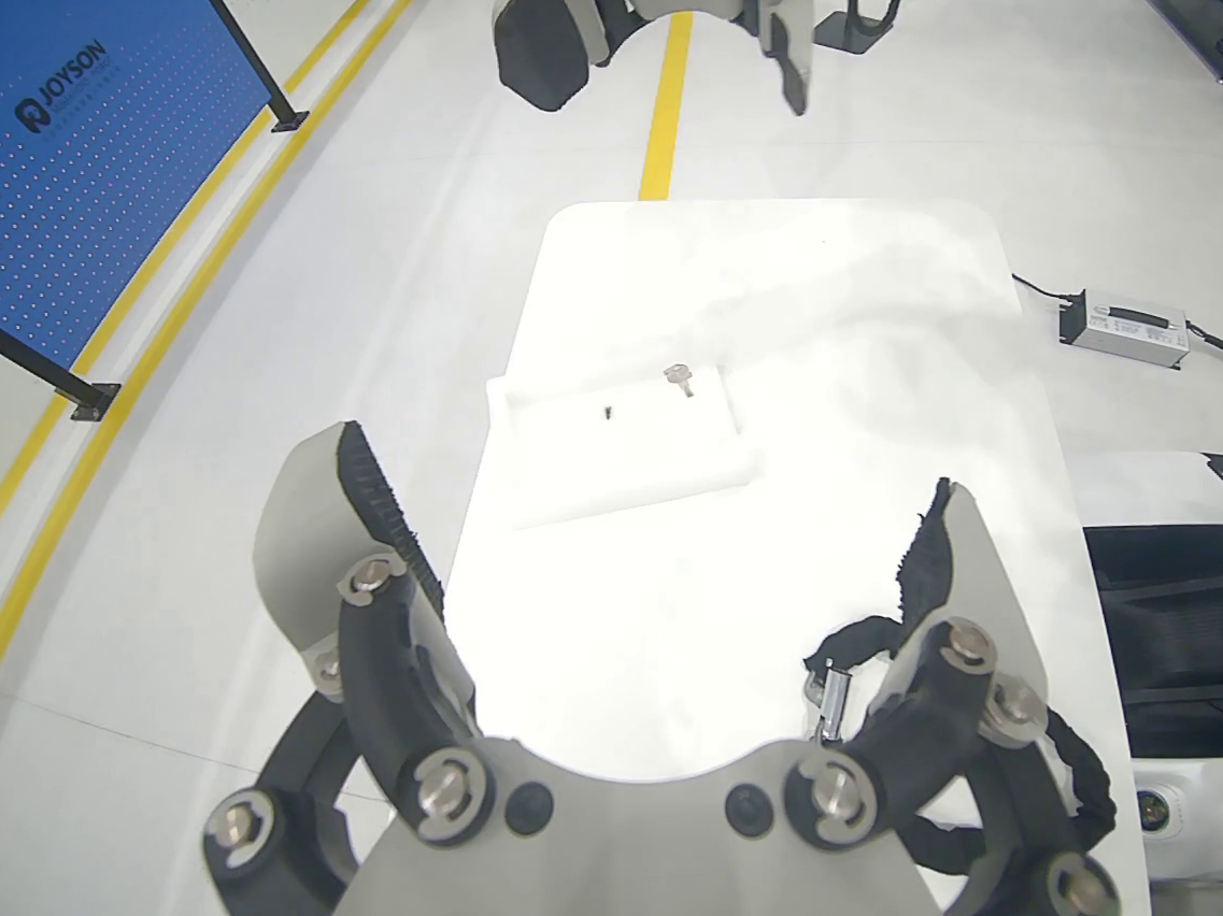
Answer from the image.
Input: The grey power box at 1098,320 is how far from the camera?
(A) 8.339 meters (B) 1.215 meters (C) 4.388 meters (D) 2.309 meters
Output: B
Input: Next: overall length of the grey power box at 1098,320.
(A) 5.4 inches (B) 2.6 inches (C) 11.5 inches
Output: C
